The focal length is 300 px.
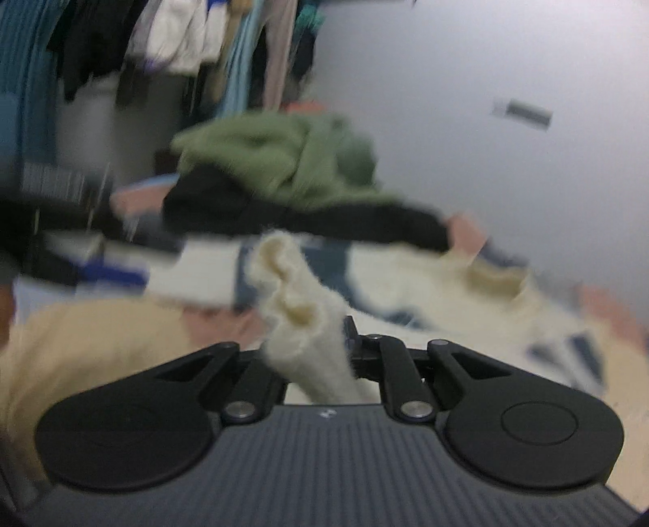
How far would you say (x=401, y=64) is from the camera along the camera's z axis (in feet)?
5.442

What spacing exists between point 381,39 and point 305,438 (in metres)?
2.228

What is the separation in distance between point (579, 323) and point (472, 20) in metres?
1.769

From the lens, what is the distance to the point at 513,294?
46.0cm

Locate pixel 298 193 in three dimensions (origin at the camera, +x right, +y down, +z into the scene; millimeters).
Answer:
(-72, -129, 673)

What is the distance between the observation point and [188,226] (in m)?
0.553

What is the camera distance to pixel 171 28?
34.38 inches

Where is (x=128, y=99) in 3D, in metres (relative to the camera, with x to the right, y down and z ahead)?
(-1.236, -0.928, 1.381)

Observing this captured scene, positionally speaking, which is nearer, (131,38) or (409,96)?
(131,38)

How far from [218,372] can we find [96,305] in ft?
1.233

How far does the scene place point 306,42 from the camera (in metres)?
1.602

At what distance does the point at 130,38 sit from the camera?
3.209 ft

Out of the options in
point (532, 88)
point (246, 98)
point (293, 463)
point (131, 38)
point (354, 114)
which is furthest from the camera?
point (354, 114)

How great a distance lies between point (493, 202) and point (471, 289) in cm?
128.0

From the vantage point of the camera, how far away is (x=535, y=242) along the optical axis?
140.7cm

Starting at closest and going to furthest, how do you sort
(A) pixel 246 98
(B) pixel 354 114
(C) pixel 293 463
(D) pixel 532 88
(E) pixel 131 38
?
(C) pixel 293 463 < (E) pixel 131 38 < (D) pixel 532 88 < (A) pixel 246 98 < (B) pixel 354 114

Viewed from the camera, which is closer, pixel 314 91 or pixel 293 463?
pixel 293 463

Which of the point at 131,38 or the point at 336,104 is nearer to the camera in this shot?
the point at 131,38

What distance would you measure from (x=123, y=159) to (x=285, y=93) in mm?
1231

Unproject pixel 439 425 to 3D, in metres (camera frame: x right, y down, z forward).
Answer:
(0.023, 0.037, 0.053)

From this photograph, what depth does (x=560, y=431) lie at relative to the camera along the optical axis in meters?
0.039

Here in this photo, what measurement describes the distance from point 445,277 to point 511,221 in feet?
4.156

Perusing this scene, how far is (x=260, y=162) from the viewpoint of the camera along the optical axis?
64.2cm
